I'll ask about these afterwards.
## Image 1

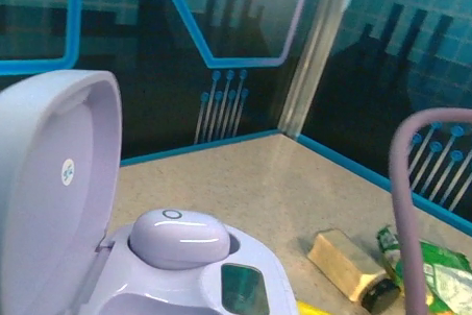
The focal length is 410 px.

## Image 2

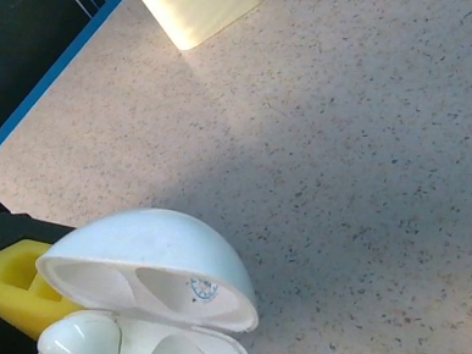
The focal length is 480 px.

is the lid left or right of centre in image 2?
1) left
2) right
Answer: 1
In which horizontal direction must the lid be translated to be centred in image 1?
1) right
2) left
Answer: 2
